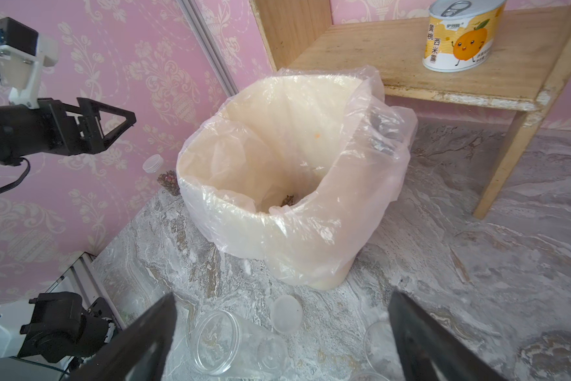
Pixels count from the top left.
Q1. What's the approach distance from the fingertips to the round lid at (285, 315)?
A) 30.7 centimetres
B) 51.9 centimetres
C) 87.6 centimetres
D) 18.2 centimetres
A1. D

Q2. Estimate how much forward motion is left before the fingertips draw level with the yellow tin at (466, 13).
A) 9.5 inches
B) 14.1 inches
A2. A

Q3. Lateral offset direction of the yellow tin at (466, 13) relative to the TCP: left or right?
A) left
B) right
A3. B

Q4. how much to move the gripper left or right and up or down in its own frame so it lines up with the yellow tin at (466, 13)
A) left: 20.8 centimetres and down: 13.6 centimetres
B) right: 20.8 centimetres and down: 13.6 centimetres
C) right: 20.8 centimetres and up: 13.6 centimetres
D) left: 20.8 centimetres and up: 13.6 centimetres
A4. C

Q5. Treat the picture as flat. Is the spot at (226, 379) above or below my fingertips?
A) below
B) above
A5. A

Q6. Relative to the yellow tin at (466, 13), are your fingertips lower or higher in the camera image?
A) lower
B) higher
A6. A

